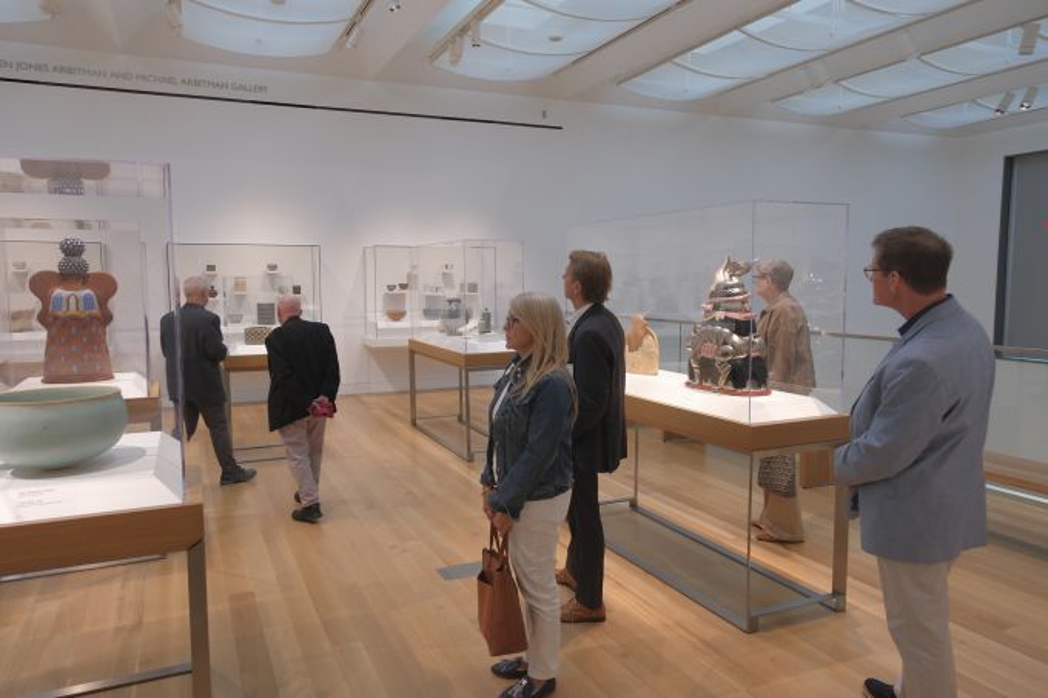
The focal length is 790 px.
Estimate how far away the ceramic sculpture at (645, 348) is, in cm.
453.5
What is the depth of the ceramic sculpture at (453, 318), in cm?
673.8
